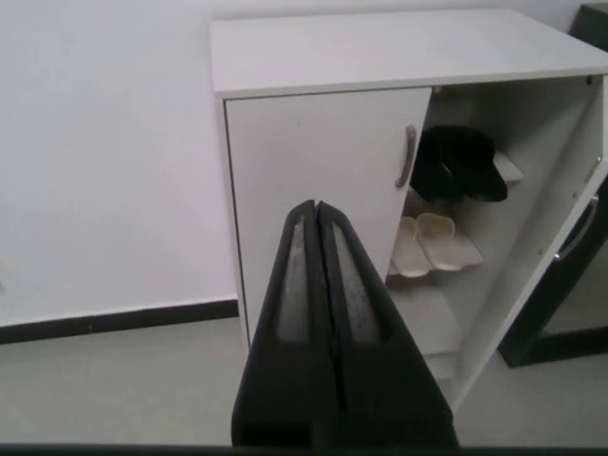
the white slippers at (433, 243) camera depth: 101.6 cm.
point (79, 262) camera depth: 106.2 cm.
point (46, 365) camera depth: 116.5 cm.
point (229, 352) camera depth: 123.1 cm.
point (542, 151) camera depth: 78.4 cm.
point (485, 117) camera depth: 94.3 cm.
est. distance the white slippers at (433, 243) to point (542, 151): 31.9 cm.
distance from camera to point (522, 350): 116.0 cm.
